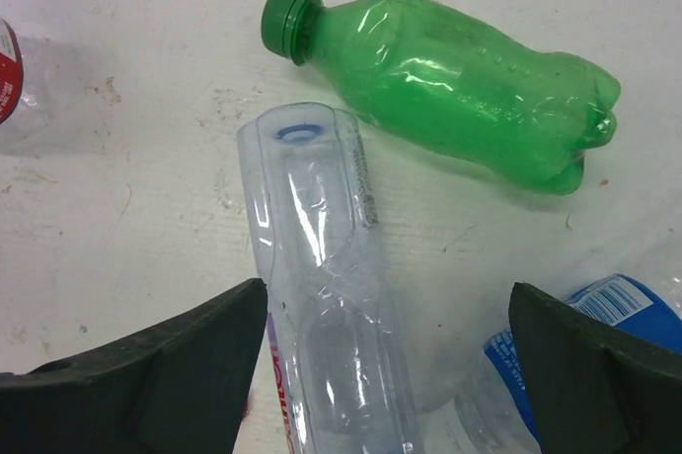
Q: From the camera's view, is it untrue that the red-white label seen at column 2, row 68 is not to the right of the green bottle seen at column 504, row 106?
A: No
Q: To move the red-white label seen at column 2, row 68 onto the spot of the green cap seen at column 280, row 41 by the shortest path, which way does it go in the image, right or left?
A: Right
Q: If someone looked at this image through the back of the sheet, on which side of the green bottle seen at column 504, row 106 would they see the green cap seen at column 280, row 41, left or right?
A: Right
